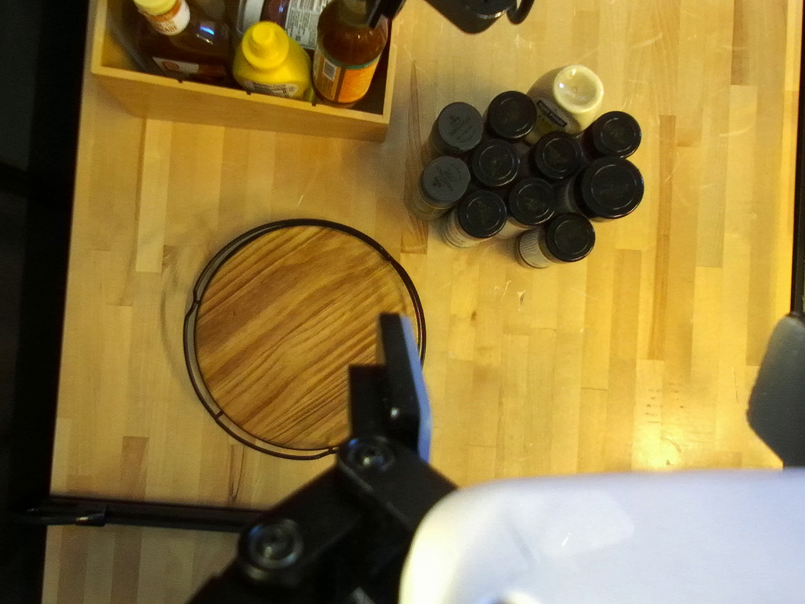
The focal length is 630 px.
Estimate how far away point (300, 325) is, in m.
0.65
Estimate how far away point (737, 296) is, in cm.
66.6
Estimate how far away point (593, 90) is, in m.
0.54
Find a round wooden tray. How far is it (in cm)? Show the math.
Pixel: (295, 289)
Edges: (213, 417), (377, 244)
Size in pixels = √((377 - 213)² + (417 - 244)²) = 238 px
True size ≈ 24.5 cm
Distance from the camera = focal length · true size / size in pixels = 630 · 24.5 / 238 = 64.9 cm
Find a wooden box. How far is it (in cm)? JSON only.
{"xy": [159, 97], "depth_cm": 60.7}
